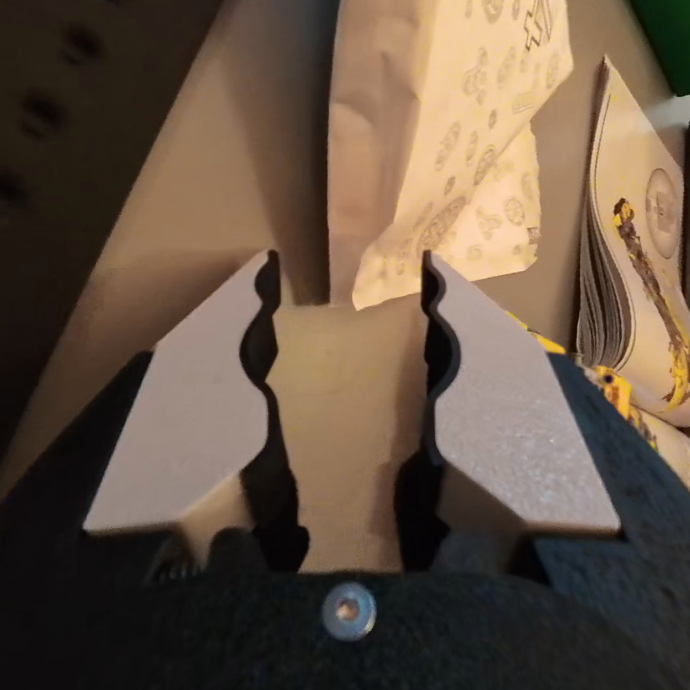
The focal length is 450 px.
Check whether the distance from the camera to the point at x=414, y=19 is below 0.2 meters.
yes
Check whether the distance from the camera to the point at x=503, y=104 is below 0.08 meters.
no
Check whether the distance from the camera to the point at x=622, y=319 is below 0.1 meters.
no
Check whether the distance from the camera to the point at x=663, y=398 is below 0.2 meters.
no
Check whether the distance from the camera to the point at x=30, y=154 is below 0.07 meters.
no
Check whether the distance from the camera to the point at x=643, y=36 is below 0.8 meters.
yes
